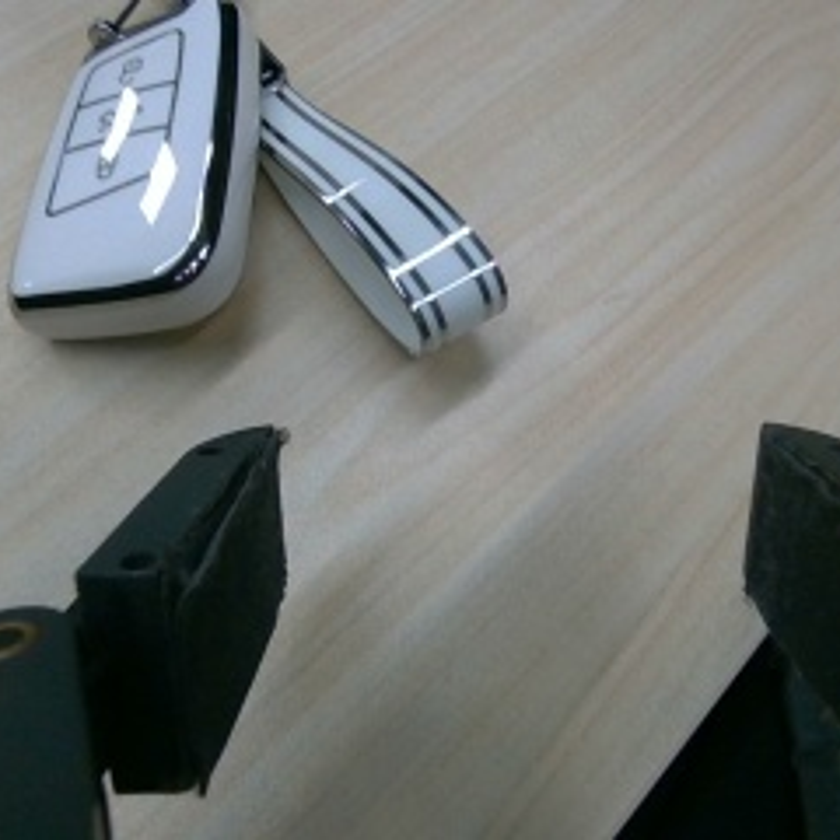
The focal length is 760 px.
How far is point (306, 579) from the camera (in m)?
0.122
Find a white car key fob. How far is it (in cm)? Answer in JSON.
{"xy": [131, 250], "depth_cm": 12.1}
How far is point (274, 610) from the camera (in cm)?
9.2
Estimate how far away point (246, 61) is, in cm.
13.9
